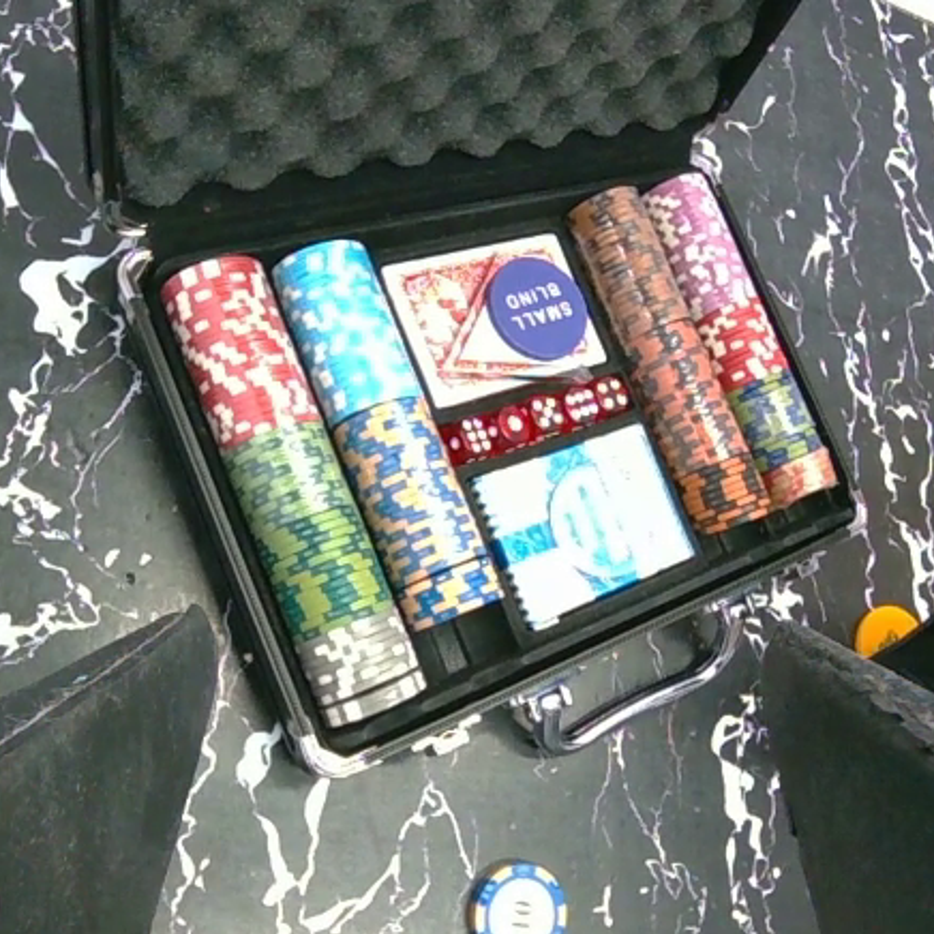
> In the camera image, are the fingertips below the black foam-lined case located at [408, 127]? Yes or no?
Yes.
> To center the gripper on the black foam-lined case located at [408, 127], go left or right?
I'm going with left.
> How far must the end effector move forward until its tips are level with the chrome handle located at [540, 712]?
9.5cm more.
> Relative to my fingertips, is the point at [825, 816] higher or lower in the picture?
The point at [825, 816] is lower in the picture.
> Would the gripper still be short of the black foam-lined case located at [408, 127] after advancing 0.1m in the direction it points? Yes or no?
yes
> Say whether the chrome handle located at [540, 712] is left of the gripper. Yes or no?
no
